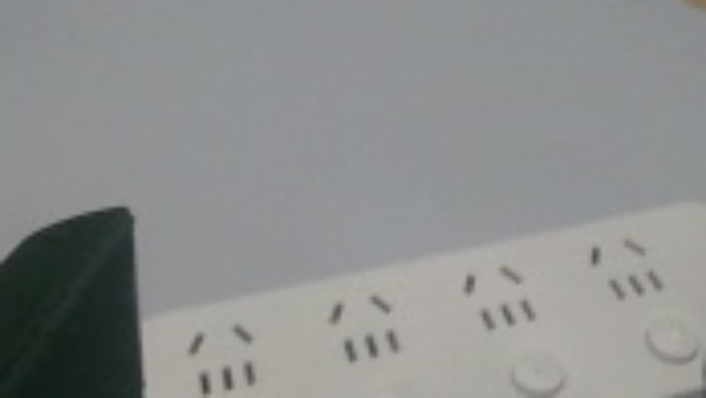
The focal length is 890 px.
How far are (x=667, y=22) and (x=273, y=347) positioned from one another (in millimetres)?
271

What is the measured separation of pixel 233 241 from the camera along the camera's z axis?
1.064ft

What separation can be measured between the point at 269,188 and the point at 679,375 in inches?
6.53

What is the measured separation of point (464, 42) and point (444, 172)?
89 mm

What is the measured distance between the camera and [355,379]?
9.62 inches

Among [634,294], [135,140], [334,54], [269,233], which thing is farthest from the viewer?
[334,54]

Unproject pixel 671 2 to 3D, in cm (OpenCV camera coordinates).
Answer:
(15.5, -9.6, 43.3)

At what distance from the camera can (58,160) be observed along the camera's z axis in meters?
0.356

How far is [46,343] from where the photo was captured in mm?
73

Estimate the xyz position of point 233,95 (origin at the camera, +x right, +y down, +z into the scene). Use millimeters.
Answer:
(-52, -45, 386)

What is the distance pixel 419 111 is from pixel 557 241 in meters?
0.115

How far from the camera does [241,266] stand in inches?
12.44

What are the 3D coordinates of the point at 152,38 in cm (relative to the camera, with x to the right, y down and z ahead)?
(-9.6, -7.6, 41.8)

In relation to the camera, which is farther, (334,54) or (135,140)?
(334,54)

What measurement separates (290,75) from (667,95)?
0.164m

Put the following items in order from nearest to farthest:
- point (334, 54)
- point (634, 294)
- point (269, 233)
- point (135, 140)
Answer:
point (634, 294) < point (269, 233) < point (135, 140) < point (334, 54)

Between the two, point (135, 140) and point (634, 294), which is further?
point (135, 140)

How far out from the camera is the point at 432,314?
0.260 m

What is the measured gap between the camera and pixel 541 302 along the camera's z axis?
264 millimetres

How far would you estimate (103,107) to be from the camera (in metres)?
0.380

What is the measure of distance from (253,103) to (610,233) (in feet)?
0.551

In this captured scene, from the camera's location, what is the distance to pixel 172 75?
1.302ft

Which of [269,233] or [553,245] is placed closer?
[553,245]
